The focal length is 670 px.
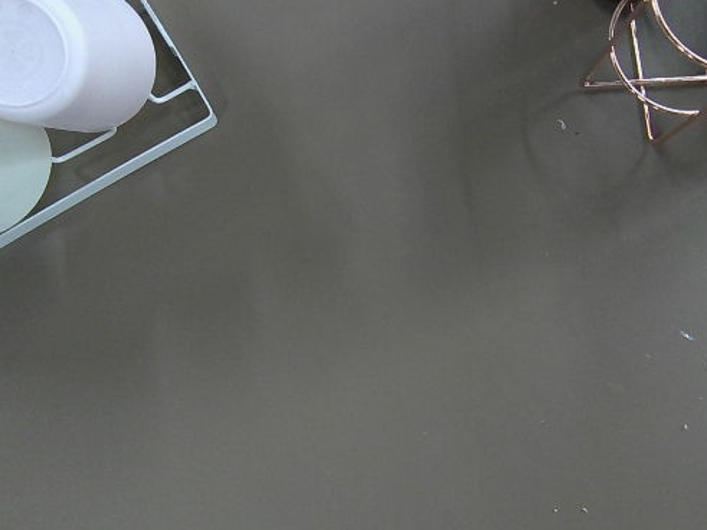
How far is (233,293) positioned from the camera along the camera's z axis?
16.66 inches

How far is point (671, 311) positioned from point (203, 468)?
305 millimetres

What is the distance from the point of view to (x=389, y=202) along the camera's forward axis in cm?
42.9

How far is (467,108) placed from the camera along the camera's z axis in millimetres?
436

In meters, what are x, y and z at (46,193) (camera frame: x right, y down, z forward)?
(-0.194, -0.045, 0.431)

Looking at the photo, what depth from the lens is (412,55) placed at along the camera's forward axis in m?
0.441

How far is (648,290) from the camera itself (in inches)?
16.53

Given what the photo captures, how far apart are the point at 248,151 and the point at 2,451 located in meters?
0.234

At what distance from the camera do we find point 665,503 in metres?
0.404

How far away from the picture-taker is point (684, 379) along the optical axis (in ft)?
1.353

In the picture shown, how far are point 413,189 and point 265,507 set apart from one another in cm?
21.5

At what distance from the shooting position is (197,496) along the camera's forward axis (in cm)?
40.8

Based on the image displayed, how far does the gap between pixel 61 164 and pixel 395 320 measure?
0.235m

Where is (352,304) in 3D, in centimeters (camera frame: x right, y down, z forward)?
(-0.1, 2.5, 42.1)

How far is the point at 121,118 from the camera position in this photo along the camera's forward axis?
34.7 cm

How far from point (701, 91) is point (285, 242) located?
11.64 inches

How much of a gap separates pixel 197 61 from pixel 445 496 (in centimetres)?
31.8

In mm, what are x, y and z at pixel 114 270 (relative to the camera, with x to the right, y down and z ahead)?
(-149, 3, 426)

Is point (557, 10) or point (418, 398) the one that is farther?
point (557, 10)

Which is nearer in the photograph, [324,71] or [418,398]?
[418,398]
